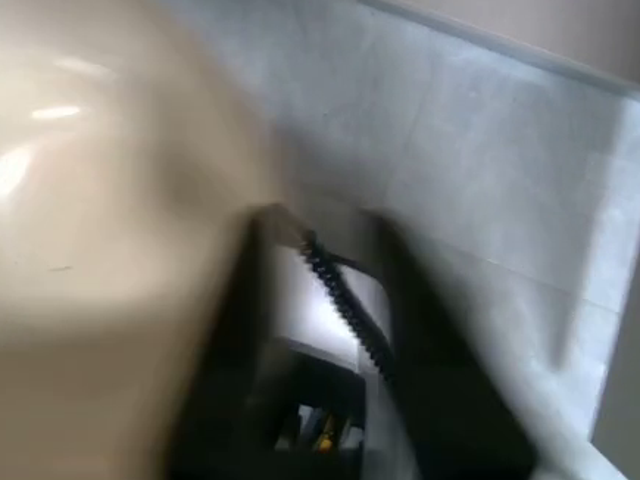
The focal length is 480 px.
The picture puts the point at [442, 253] at a depth of 27.2 inches.
The picture puts the point at [340, 305] at a depth of 17.9 inches.
The picture puts the point at [568, 220] at a depth of 26.6 inches.
The picture puts the point at [536, 364] at a depth of 27.2 inches.
The picture puts the point at [343, 326] at a depth of 18.3 inches.
The picture puts the point at [346, 401] at a depth of 19.0 inches.
